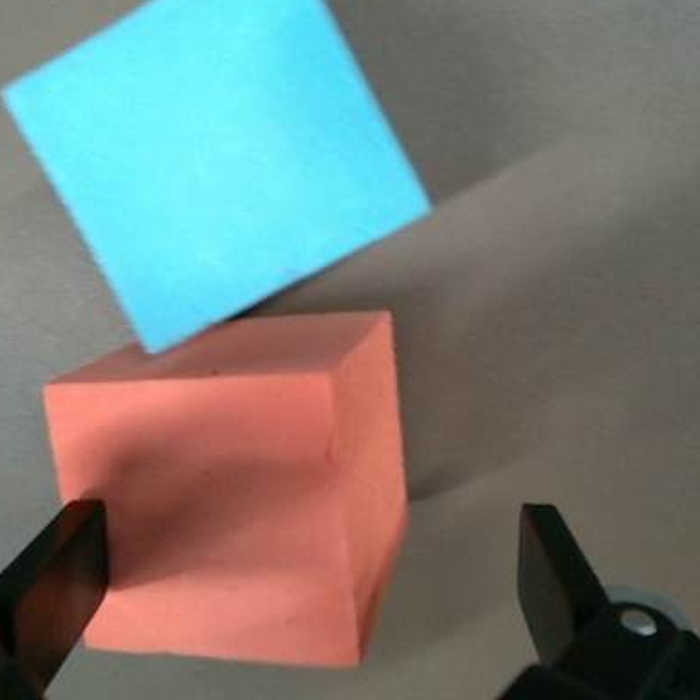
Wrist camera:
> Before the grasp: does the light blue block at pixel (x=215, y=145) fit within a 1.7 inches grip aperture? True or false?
false
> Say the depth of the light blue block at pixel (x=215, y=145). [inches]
Somewhere near 5.1 inches.
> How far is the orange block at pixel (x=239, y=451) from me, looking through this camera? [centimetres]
I'd estimate 13.7 centimetres.
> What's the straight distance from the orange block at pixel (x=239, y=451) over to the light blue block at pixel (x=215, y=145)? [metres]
I get 0.059 metres.
